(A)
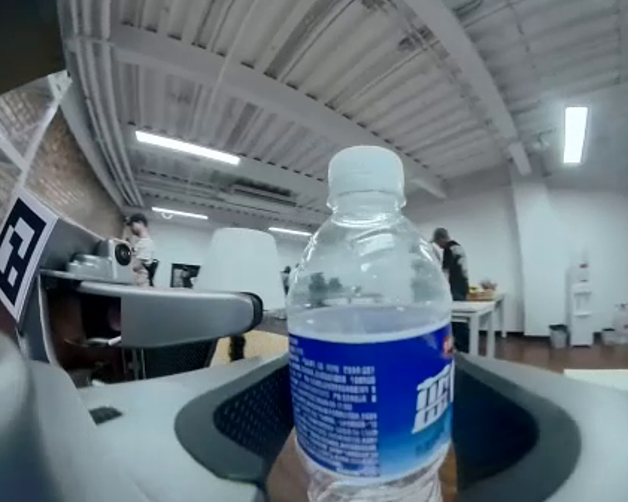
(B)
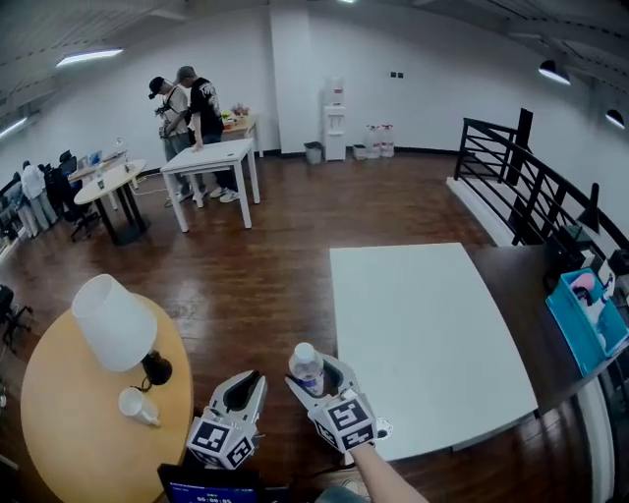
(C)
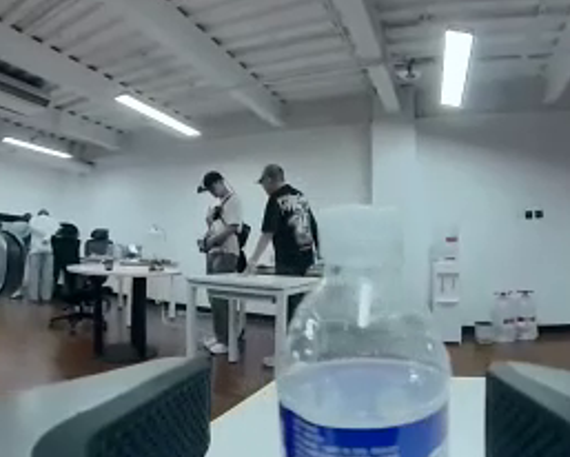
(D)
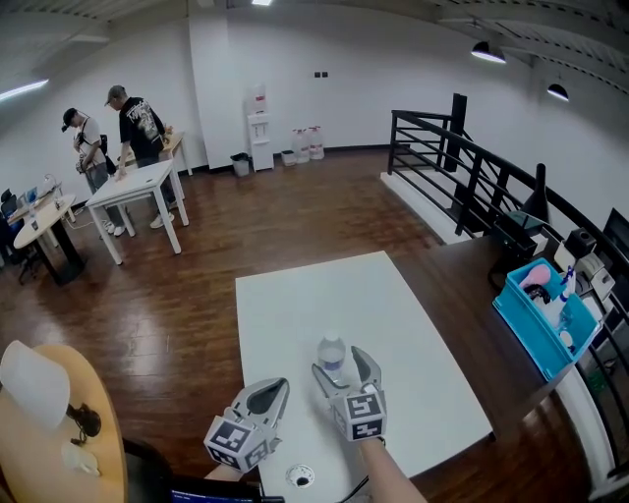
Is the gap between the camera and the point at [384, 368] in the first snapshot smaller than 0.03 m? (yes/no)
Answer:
no
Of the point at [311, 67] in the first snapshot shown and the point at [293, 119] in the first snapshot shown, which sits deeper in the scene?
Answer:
The point at [293, 119] in the first snapshot shown is more distant.
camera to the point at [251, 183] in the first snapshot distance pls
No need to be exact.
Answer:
It's roughly 4.4 m from the lens.
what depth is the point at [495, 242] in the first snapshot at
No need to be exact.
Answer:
Around 2.8 m.
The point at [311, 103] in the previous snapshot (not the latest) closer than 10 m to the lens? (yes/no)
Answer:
yes
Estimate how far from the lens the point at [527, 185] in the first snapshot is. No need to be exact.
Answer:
Somewhere near 2.3 m.
